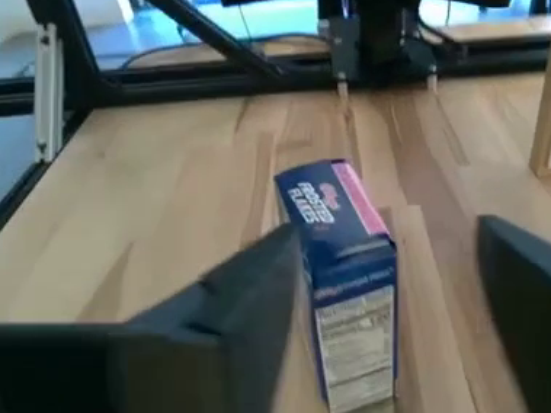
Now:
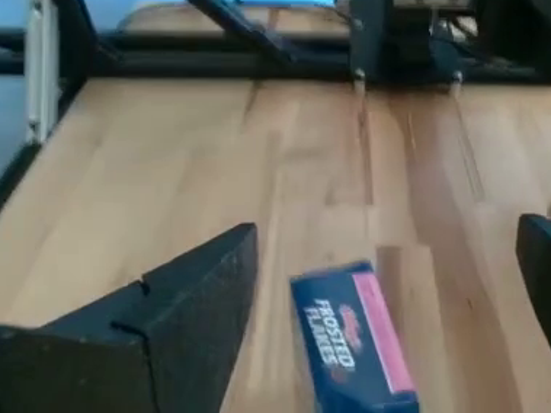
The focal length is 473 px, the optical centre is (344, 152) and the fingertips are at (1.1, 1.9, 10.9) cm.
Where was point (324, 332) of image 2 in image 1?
[307, 203]
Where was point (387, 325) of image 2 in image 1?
[362, 192]
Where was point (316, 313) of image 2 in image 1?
[298, 192]
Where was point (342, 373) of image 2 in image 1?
[323, 225]
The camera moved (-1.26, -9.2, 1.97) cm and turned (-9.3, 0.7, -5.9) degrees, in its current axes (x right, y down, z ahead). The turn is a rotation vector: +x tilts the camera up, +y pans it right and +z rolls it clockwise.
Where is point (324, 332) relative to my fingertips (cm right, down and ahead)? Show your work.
In image 1: (307, 203)
Lens distortion: small
Corrected for the turn = (307, 203) rotated by (9.3, -0.7, 5.9) degrees = (300, 122)
Shift in y = 122 − 332 = -210 px
Pixels from centre = 122 − 152 = -30 px
Depth = (focal length × move down − pixels from centre × move ahead) ÷ shift = (473 × (-9.2) − (-30) × 1.97) ÷ (-210) = (-4351.6 − (-59.1)) ÷ (-210) = -4292.5 ÷ (-210) = 20.4 cm
Right of the camera = (x − centre x) × depth ÷ focal length = (324 − 344) × 20.4 ÷ 473 = -0.9 cm
Down from the camera = (y − centre y) × depth ÷ focal length = (332 − 152) × 20.4 ÷ 473 = 7.8 cm
From the fingertips = (right, down, depth) − fingertips = (-0.9, 7.8, 20.4) − (1.1, 1.9, 10.9) = (-2.0, 5.9, 9.5) cm
Would the fingertips close on that exact spot? no
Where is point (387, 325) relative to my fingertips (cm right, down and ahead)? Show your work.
In image 1: (362, 192)
Lens distortion: small
Corrected for the turn = (362, 192) rotated by (9.3, -0.7, 5.9) degrees = (356, 117)
Shift in y = 117 − 325 = -208 px
Pixels from centre = 117 − 152 = -35 px
Depth = (focal length × move down − pixels from centre × move ahead) ÷ shift = (473 × (-9.2) − (-35) × 1.97) ÷ (-208) = (-4351.6 − (-68.95)) ÷ (-208) = -4282.65 ÷ (-208) = 20.6 cm
Right of the camera = (x − centre x) × depth ÷ focal length = (387 − 344) × 20.6 ÷ 473 = 1.9 cm
Down from the camera = (y − centre y) × depth ÷ focal length = (325 − 152) × 20.6 ÷ 473 = 7.5 cm
From the fingertips = (right, down, depth) − fingertips = (1.9, 7.5, 20.6) − (1.1, 1.9, 10.9) = (0.8, 5.6, 9.7) cm
Would the fingertips close on that exact spot? no
